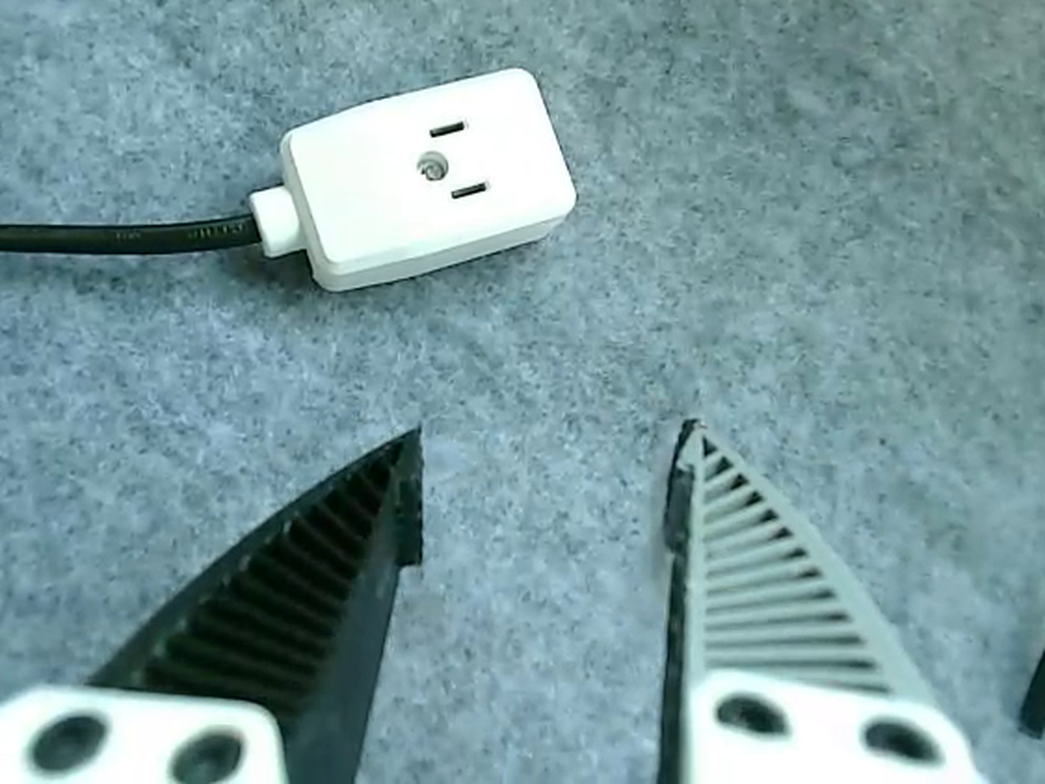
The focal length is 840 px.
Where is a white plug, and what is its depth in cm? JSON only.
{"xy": [419, 181], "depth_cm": 15.1}
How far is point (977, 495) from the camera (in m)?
0.18
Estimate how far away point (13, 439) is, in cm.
14.6
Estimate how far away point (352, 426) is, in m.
0.16
